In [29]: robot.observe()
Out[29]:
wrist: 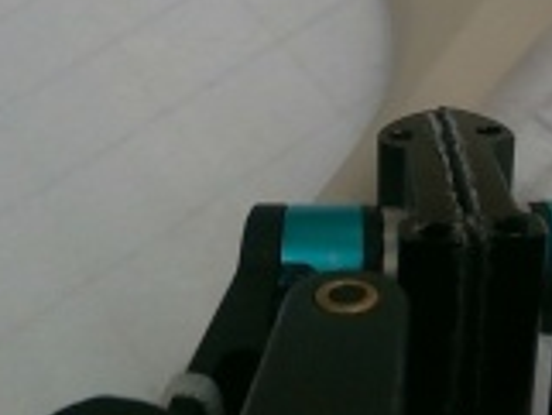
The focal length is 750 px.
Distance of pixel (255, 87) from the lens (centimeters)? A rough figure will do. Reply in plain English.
Around 13 centimeters.
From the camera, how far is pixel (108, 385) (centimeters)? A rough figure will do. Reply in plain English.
11 centimeters or so.
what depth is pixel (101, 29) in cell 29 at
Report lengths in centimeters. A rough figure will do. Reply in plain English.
14 centimeters from the camera.
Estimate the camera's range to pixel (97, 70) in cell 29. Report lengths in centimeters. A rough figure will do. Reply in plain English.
About 13 centimeters.
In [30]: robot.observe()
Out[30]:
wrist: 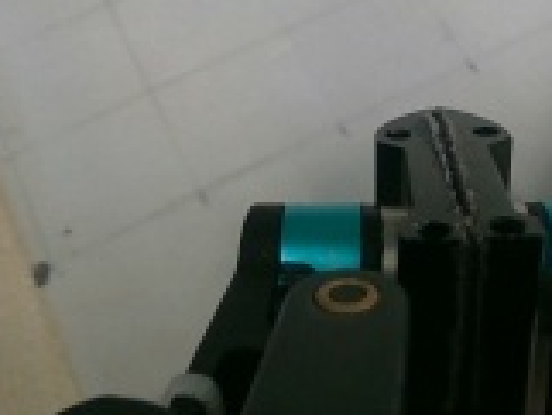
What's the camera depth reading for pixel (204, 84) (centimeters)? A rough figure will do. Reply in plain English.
Close to 12 centimeters.
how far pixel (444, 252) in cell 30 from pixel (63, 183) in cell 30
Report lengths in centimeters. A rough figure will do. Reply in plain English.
About 7 centimeters.
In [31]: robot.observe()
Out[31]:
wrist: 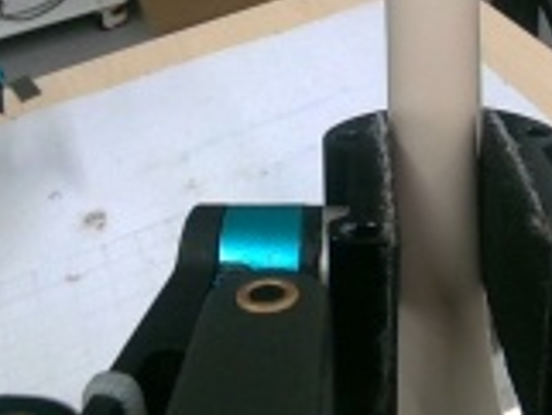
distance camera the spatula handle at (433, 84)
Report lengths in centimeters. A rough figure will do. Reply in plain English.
It's roughly 10 centimeters from the lens.
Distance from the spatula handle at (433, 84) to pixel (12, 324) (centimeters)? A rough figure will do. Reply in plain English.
Roughly 45 centimeters.
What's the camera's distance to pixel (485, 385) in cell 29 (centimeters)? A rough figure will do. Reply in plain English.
I'd estimate 8 centimeters.
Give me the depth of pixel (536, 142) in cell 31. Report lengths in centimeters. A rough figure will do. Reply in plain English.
About 9 centimeters from the camera.
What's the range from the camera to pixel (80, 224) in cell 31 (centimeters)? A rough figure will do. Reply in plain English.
56 centimeters from the camera.
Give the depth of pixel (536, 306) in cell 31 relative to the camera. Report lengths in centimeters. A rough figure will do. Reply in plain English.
It's about 8 centimeters away.
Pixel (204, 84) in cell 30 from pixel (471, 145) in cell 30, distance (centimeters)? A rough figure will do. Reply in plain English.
Somewhere around 5 centimeters.
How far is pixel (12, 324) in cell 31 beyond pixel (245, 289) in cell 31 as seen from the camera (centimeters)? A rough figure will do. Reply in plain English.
by 43 centimeters
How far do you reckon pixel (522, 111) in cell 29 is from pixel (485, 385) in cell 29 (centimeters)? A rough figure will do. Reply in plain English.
Close to 5 centimeters.
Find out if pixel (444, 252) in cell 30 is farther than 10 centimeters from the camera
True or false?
False.
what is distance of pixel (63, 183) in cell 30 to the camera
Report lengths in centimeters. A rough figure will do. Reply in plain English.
Maybe 12 centimeters.
